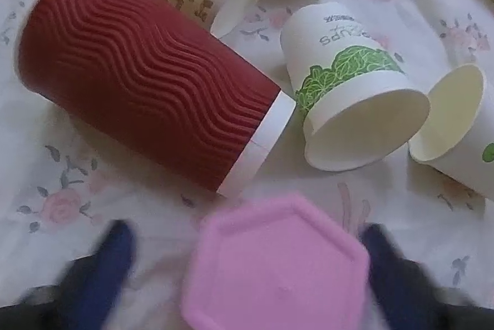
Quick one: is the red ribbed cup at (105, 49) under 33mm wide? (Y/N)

N

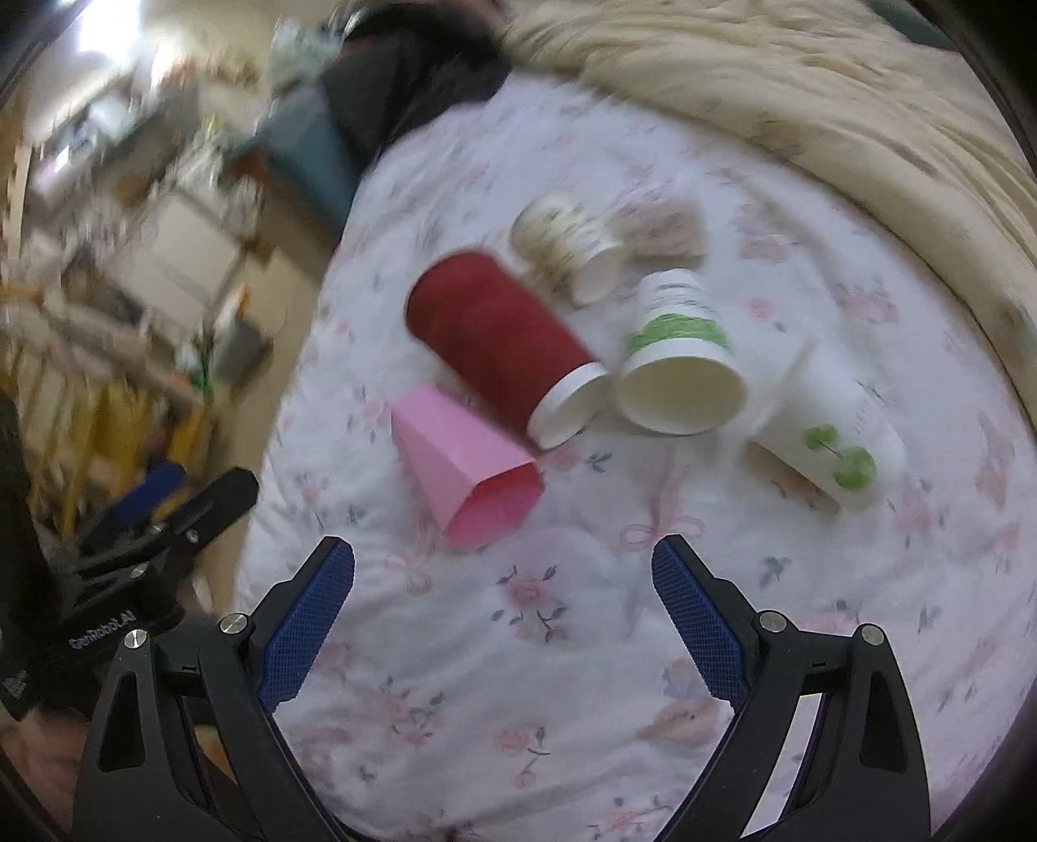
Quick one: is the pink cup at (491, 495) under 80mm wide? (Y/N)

Y

